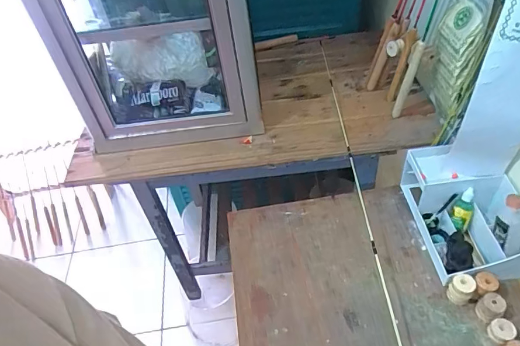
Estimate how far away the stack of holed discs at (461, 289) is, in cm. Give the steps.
Opposite edges: (461, 273), (461, 305)
True size ≈ 5.1 cm
Size in the image = 305 - 273 = 32 px
Focal length ≈ 400 px
Depth = focal length × true size / size in the image = 400 × 5.1 / 32 = 63.7 cm
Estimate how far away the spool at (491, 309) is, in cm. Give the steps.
Opposite edges: (475, 313), (505, 300)
True size ≈ 5.0 cm
Size in the image = √((505 - 475)² + (313 - 300)²) = 33 px
Depth = focal length × true size / size in the image = 400 × 5.0 / 33 = 60.6 cm
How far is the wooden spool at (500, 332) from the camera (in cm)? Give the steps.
Opposite edges: (486, 330), (517, 330)
True size ≈ 4.6 cm
Size in the image = 517 - 486 = 31 px
Depth = focal length × true size / size in the image = 400 × 4.6 / 31 = 59.4 cm
